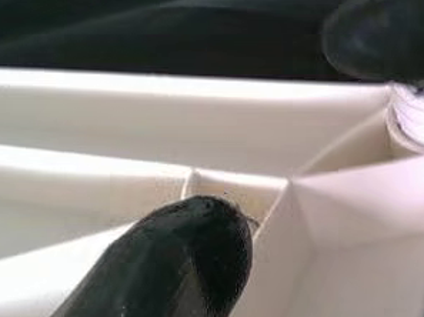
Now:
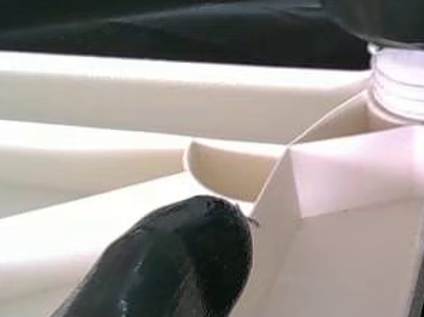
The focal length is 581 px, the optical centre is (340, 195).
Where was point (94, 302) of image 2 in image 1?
on the gripper
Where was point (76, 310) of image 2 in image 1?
on the gripper
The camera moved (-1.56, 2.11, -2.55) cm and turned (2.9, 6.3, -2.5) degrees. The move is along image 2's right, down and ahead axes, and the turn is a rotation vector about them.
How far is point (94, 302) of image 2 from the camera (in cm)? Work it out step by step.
In image 1: it moves with the camera, so can't triangulate
Estimated depth ≈ 6.5 cm
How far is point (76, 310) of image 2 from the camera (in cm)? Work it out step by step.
In image 1: it moves with the camera, so can't triangulate
Estimated depth ≈ 6.4 cm
